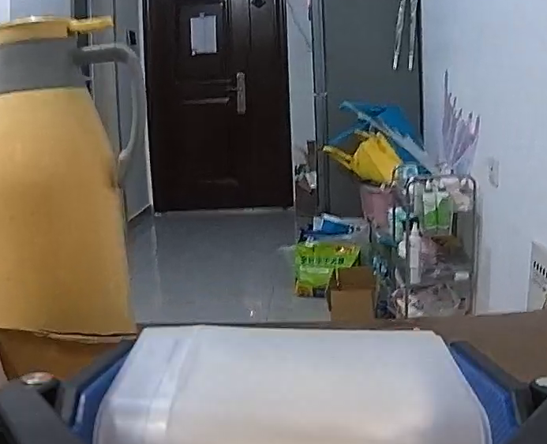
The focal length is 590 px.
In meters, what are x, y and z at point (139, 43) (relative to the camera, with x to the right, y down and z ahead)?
(-1.093, -1.435, 4.527)

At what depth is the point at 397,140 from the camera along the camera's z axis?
249.2 cm

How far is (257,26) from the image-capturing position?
443.7 centimetres

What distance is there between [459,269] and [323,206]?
4.019ft

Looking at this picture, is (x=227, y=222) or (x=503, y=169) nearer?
(x=503, y=169)

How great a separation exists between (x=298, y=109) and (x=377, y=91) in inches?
64.28

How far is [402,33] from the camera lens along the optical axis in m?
2.812

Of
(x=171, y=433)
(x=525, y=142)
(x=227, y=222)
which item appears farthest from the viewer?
(x=227, y=222)

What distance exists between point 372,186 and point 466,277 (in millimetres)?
774

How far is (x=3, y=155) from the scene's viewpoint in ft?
1.481

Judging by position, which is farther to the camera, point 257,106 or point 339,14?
point 257,106

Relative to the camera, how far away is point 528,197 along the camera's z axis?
1.469 meters

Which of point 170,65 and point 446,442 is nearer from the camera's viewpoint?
point 446,442

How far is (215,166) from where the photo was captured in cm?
466.4

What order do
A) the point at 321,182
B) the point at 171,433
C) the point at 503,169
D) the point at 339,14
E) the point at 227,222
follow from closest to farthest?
1. the point at 171,433
2. the point at 503,169
3. the point at 339,14
4. the point at 321,182
5. the point at 227,222

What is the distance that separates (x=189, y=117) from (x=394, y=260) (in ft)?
9.216

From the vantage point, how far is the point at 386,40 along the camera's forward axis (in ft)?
9.278

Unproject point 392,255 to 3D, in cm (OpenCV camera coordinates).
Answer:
(46.7, 13.4, 227.9)

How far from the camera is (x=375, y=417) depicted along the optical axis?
100 mm

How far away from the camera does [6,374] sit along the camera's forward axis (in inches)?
16.53

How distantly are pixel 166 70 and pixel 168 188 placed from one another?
960 millimetres

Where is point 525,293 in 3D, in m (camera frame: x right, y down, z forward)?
(0.685, 0.199, 1.497)

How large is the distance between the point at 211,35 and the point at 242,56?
0.312 m
